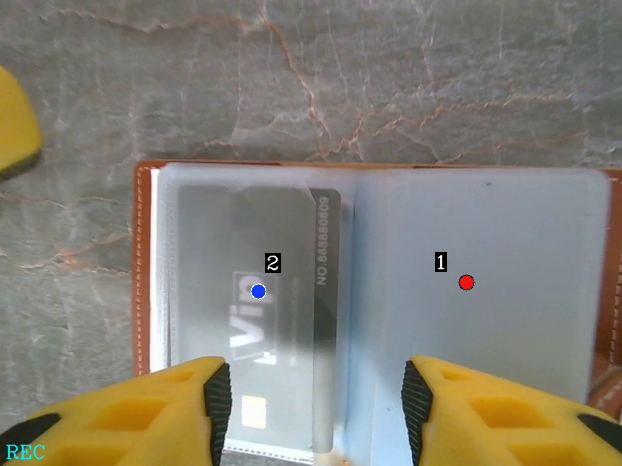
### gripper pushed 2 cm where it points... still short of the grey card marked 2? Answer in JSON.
{"result": true}

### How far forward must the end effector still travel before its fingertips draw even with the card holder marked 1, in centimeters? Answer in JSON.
{"result_cm": 1.8}

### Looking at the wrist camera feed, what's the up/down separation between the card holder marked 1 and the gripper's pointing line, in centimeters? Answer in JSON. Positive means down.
{"down_cm": -1.4}

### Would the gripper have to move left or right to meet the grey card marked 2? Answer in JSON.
{"result": "left"}

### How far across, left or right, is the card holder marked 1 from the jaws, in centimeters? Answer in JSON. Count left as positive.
{"left_cm": -4.1}

